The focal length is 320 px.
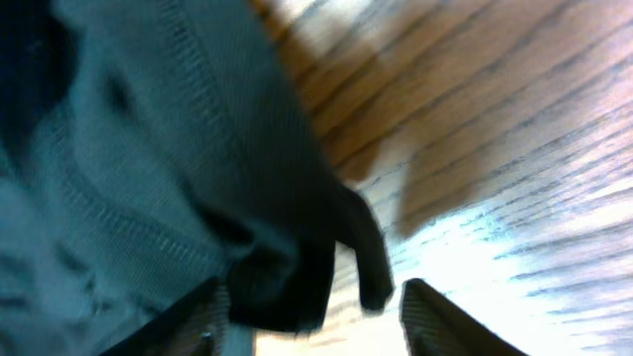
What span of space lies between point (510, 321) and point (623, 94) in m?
0.080

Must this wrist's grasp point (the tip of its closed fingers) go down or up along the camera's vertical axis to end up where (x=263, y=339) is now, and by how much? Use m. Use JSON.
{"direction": "down", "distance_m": 0.042}

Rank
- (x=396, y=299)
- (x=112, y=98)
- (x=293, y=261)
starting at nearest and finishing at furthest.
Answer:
(x=112, y=98), (x=293, y=261), (x=396, y=299)

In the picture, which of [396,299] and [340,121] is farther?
[396,299]

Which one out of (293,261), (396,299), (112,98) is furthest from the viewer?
(396,299)

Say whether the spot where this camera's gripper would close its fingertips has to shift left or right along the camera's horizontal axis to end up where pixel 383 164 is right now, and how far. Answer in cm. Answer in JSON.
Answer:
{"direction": "right", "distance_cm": 2.2}

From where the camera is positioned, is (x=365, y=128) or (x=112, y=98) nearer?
(x=112, y=98)

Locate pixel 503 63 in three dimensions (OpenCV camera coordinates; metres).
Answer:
(0.048, -0.029, 0.080)

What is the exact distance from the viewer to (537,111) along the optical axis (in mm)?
83

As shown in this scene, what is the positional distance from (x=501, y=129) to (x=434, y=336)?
57mm

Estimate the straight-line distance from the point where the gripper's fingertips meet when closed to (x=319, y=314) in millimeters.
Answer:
8

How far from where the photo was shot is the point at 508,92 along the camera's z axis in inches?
3.26

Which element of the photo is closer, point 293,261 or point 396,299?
point 293,261

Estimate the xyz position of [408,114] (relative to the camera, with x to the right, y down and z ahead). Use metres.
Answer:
(0.027, -0.018, 0.092)

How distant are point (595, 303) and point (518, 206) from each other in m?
0.043

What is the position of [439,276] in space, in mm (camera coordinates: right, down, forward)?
(44, 35, 112)

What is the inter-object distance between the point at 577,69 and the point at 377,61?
0.157 feet

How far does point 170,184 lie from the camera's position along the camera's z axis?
0.077 metres

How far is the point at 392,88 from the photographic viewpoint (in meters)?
0.090

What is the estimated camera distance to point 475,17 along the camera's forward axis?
0.078 meters

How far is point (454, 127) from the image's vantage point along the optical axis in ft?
0.295

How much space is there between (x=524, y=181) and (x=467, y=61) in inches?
1.51

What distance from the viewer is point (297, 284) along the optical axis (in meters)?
0.096

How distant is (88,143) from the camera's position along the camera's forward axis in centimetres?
7.8

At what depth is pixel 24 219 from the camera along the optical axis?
0.326ft

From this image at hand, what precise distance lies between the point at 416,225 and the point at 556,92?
5.3 centimetres

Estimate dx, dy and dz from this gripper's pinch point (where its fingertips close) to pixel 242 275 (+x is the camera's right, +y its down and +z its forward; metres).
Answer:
(-0.021, -0.006, 0.000)
